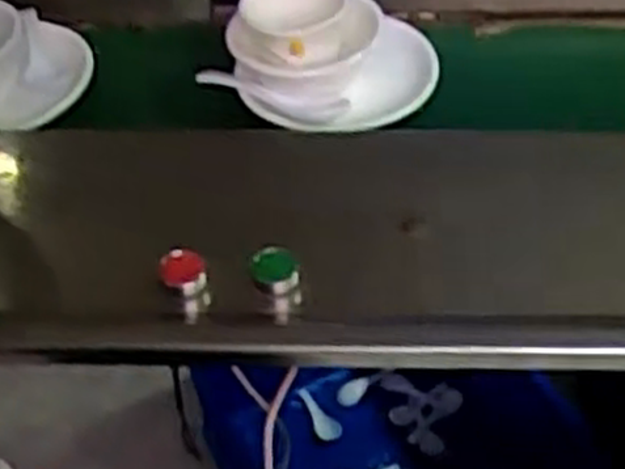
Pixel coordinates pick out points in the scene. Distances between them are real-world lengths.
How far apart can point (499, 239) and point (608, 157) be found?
0.334 feet

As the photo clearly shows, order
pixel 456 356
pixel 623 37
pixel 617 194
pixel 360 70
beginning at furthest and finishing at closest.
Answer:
pixel 623 37 → pixel 360 70 → pixel 617 194 → pixel 456 356

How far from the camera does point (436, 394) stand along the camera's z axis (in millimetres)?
1566

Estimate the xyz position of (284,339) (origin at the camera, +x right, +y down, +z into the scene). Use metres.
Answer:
(-0.014, 0.055, 0.549)

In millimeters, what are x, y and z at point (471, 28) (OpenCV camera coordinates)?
(129, -168, 831)

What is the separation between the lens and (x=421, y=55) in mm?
739

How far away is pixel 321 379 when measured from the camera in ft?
5.32

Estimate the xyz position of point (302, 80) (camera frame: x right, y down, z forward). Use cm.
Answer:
(-0.7, -11.0, 73.5)

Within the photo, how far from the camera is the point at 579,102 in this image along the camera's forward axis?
33.07 inches

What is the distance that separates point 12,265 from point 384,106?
0.27 m

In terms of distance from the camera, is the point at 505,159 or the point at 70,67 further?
the point at 70,67

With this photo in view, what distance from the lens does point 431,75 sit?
73.4 centimetres

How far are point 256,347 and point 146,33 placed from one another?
39.1 cm

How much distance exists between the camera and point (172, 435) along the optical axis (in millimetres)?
1384

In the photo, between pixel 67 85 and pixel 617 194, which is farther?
pixel 67 85

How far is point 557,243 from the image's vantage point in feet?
1.97

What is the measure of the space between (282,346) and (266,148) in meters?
0.18

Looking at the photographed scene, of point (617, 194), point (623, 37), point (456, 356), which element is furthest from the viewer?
point (623, 37)

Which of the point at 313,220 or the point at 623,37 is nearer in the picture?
the point at 313,220

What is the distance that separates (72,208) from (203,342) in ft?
0.53

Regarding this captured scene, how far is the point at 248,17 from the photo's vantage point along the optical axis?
74.5 cm

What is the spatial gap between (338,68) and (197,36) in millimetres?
168

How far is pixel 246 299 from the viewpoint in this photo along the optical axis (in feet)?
1.97
